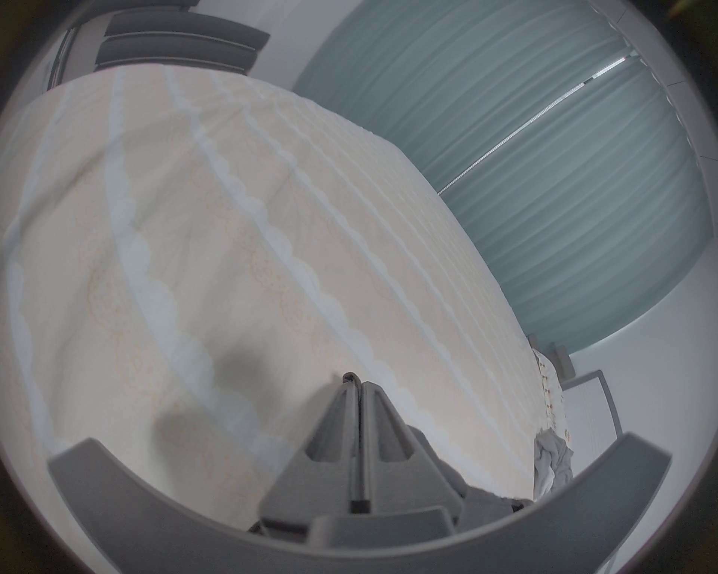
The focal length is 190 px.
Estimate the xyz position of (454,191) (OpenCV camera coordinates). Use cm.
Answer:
(63.9, -62.4, 112.2)

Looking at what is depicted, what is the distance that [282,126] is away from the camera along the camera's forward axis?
19.9cm

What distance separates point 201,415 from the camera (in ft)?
0.176

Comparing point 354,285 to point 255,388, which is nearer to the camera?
point 255,388

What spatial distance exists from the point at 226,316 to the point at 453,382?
20.5 centimetres

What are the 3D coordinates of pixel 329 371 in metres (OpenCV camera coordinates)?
(-0.016, 0.047, 0.101)

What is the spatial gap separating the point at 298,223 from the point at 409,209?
0.898 ft

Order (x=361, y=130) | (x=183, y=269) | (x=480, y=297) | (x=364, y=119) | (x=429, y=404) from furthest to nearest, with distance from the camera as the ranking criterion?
(x=364, y=119) > (x=361, y=130) > (x=480, y=297) > (x=429, y=404) > (x=183, y=269)

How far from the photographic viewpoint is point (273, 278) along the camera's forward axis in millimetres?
104

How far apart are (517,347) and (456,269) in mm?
497

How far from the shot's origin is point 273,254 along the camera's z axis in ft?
0.365

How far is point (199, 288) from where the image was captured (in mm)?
75

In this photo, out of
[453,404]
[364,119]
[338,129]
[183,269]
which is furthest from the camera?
[364,119]

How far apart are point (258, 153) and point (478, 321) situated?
1.325 ft

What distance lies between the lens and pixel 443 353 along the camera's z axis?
0.611 feet

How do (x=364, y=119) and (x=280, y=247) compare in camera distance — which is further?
(x=364, y=119)

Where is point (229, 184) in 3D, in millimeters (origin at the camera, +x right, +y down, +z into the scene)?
(-89, -71, 110)

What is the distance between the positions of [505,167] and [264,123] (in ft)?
4.448

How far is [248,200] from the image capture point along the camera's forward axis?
4.55 inches

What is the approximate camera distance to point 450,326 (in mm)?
226

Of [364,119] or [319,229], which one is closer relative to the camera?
[319,229]

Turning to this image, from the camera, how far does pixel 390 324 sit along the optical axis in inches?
6.02

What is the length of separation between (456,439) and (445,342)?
0.101m
